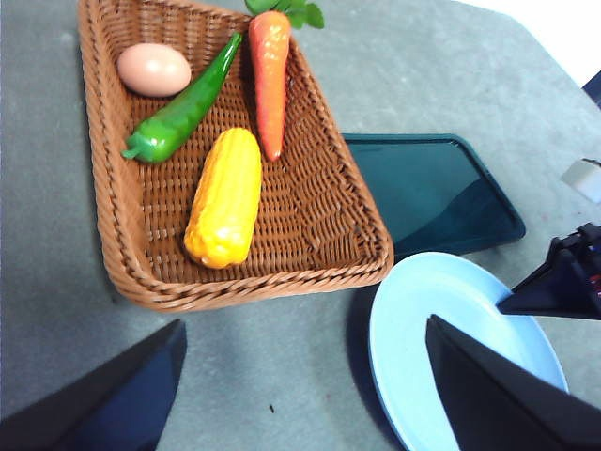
### How far ahead of the fingertips, along the gripper's axis, is the carrot at (269, 79)? [cm]
31.8 cm.

### How far do the arm's fingertips sit from the corn at (226, 197)? [cm]
18.8 cm.

### How far laterally do the gripper fingers have to travel to be aligned with the basket at (122, 225)? [cm]
10.7 cm left.

### Tell me the sideways distance I'd have to cover to line up with the carrot at (269, 79). [cm]
3.6 cm left.

### Using the camera on my hand, how far up or down is the carrot at (269, 79) from where I point? [cm]
6.0 cm up.

### Still short of the basket at (122, 225) after the jaws advance 8.1 cm straight ahead? Yes or no?
Yes.

